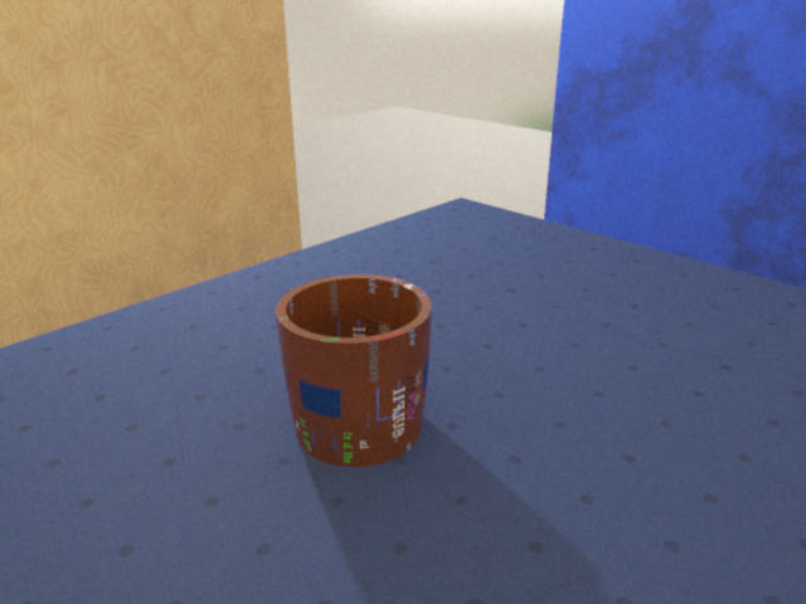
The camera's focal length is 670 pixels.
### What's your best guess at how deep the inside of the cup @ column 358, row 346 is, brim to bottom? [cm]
6.3 cm

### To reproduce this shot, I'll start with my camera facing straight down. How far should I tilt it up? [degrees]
64°

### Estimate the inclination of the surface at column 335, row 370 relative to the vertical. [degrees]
2°

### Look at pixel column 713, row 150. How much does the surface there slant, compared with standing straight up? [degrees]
0°

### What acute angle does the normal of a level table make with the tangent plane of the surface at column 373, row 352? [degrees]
1°

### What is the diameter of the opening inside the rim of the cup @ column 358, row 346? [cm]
6.2 cm

